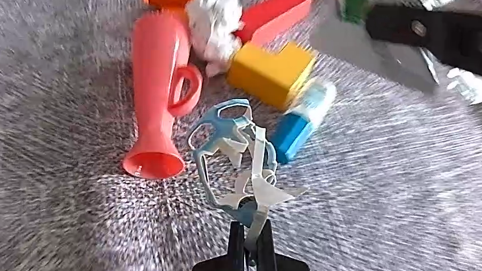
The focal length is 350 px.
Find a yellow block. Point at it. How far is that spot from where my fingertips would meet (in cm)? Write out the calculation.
Where the fingertips would meet: at (251, 235), depth ~ 13.1 cm
Yellow block: at (262, 73), depth ~ 19.8 cm
Forward = object depth - fingertip depth = 19.8 - 13.1 = 6.7 cm
Right of the fingertips ~ 0.6 cm
Down from the fingertips ~ -7.5 cm
Straight-line distance = sqrt(forward**2 + right**2 + down**2) = sqrt(6.7**2 + 0.6**2 + (-7.5)**2) = 10.1 cm
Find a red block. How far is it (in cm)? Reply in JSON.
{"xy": [280, 12], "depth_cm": 23.6}
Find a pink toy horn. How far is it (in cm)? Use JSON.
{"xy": [160, 45], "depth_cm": 17.9}
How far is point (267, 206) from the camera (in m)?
0.110
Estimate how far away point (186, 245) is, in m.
0.152
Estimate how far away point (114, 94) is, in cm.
19.1
